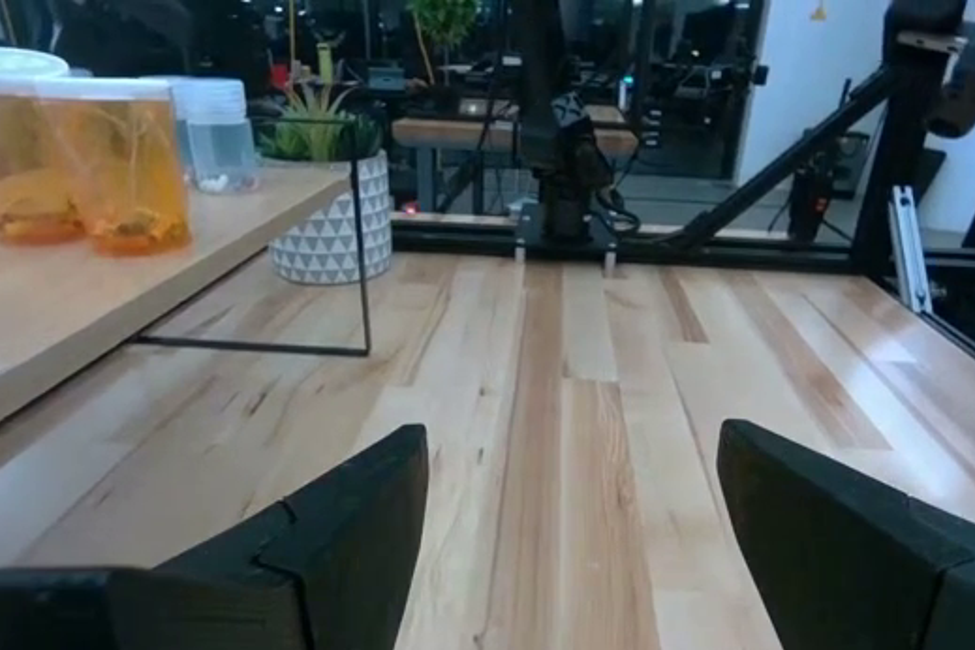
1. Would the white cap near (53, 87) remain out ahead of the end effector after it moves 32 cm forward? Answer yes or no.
no
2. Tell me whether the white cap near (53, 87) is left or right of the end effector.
Left, that's it.
